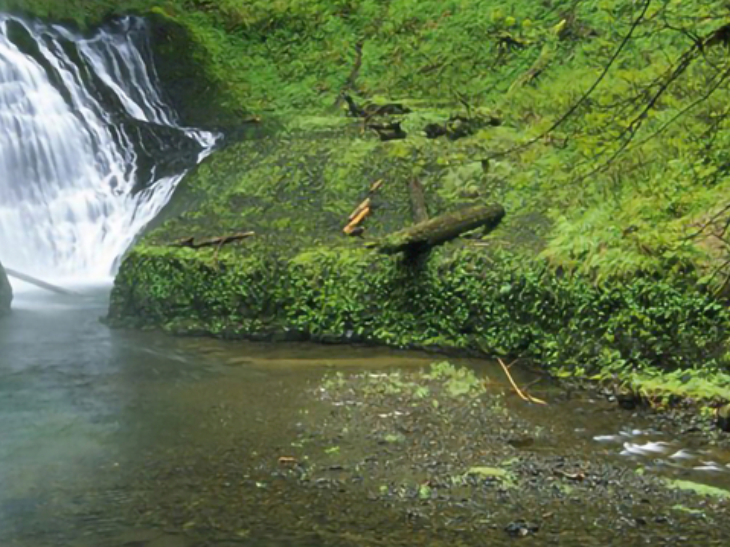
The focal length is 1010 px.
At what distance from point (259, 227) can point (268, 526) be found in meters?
8.32

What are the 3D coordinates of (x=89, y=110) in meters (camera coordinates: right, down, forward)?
(-5.22, -3.09, 18.65)

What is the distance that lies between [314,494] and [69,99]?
1372 cm

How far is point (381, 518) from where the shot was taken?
6.49 metres

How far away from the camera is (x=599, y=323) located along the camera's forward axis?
1064 cm

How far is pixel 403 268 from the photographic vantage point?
41.2 feet

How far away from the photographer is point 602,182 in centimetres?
1168

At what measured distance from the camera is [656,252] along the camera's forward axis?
34.6 ft

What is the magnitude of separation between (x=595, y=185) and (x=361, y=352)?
10.7 feet

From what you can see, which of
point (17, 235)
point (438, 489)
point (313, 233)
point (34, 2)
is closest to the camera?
point (438, 489)

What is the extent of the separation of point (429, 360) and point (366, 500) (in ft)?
15.1

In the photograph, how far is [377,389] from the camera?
9868 mm

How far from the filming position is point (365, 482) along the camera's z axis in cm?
723

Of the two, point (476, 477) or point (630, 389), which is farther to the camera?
point (630, 389)

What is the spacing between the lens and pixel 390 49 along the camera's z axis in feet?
70.6

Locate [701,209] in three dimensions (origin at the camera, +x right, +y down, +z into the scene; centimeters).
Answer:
(339, -66, 1096)

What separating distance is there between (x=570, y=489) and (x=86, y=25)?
17.3 meters

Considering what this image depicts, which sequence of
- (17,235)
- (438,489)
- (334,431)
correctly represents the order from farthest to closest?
1. (17,235)
2. (334,431)
3. (438,489)

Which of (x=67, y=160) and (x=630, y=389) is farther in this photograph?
(x=67, y=160)

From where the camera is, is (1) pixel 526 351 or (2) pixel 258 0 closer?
(1) pixel 526 351

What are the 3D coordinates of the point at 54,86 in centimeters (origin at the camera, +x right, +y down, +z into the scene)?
(-595, -360, 1879)

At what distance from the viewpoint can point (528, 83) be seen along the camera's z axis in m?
19.1

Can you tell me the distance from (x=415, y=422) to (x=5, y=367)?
5.03m
